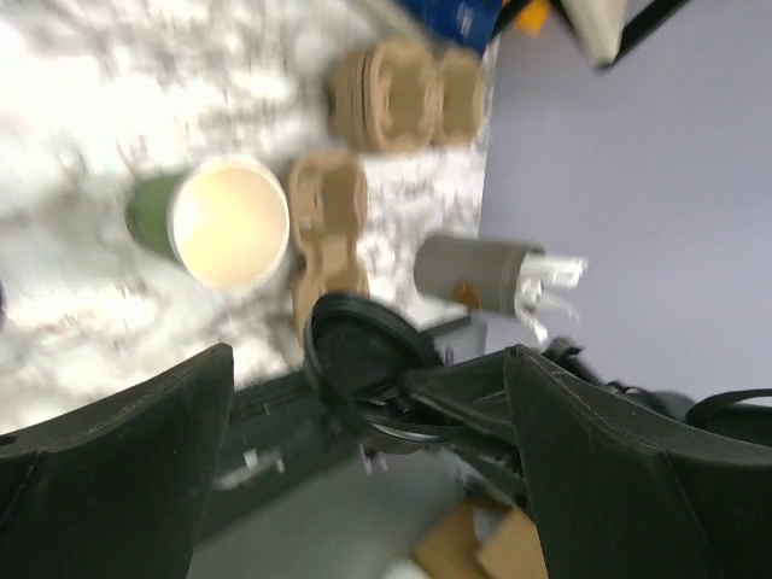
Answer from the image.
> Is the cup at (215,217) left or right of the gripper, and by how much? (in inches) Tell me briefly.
Looks like 5.1in left.
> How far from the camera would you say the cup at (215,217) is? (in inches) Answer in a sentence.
I'd say 14.6in.
